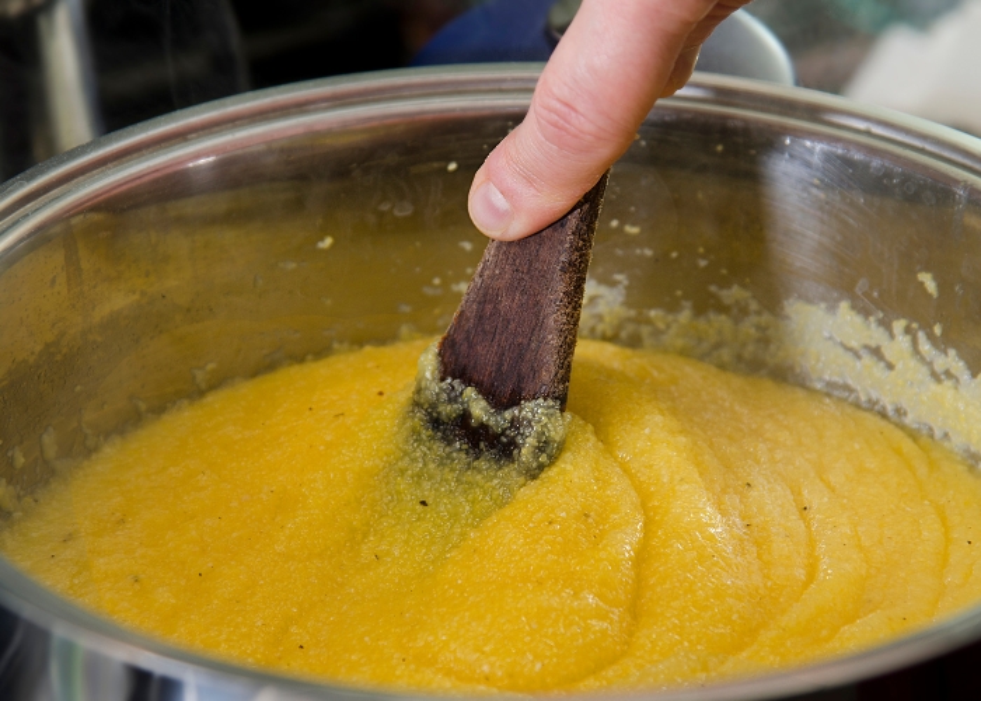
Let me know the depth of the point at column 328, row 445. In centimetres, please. 42.8 cm.
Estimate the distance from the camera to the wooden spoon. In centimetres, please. 40.8 cm.
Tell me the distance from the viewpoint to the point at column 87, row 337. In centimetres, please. 42.5 cm.
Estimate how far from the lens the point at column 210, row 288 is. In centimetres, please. 45.2 cm.
